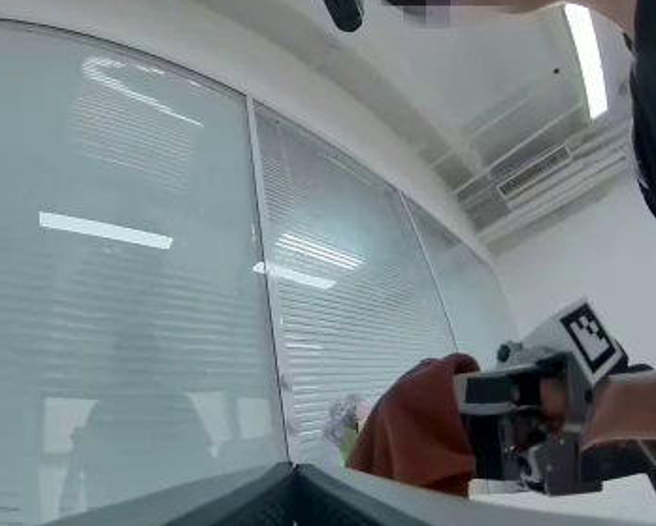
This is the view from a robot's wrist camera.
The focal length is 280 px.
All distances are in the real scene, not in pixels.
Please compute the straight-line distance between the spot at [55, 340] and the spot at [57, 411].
About 0.12 metres.

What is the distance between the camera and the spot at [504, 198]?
Its depth is about 3.29 metres.

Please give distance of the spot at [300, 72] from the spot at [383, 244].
Estimated: 1.59 metres.

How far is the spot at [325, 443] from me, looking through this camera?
The depth is 0.58 metres.

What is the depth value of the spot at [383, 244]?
1.37 metres from the camera.

